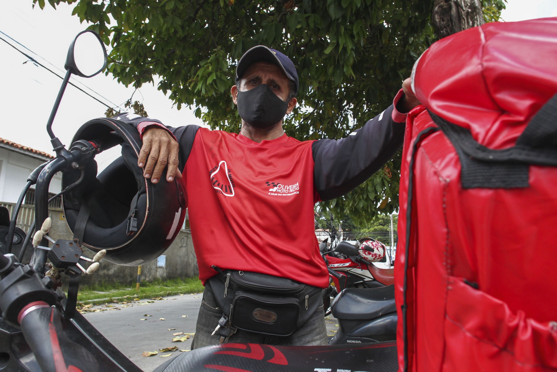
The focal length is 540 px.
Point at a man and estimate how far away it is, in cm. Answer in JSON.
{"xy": [265, 188], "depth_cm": 155.7}
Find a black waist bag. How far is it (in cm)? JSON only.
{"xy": [264, 301], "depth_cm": 142.7}
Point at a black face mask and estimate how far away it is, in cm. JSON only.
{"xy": [260, 106], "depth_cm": 171.3}
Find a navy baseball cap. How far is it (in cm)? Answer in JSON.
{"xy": [269, 57], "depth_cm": 170.0}
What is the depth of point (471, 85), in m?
0.871
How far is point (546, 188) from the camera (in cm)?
81.7
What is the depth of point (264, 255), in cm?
148.9
